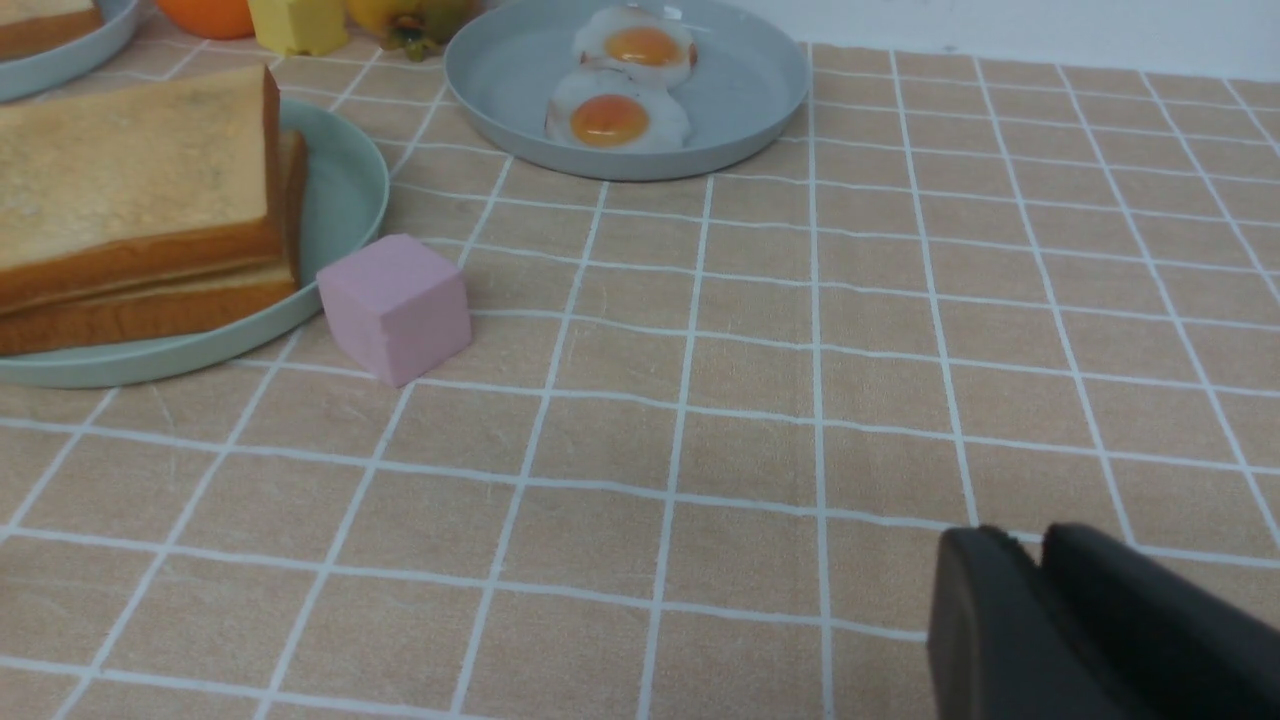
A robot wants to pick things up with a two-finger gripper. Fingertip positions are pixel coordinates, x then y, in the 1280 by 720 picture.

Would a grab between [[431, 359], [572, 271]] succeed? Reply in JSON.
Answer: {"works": false, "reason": "finger_hits_object"}

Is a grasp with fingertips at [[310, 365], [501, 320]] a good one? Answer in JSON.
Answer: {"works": true}

